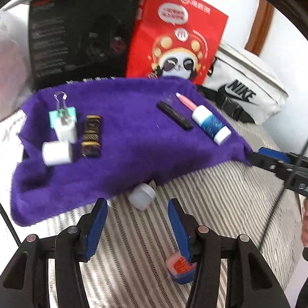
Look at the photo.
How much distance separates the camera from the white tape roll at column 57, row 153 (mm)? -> 133 mm.
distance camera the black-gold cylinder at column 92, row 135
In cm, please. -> 17.9 cm.
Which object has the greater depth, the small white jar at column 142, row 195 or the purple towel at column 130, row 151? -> The purple towel.
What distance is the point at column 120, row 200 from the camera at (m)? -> 0.151 m.
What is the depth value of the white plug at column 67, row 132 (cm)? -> 15.6 cm.
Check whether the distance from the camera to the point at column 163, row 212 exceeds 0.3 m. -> No.
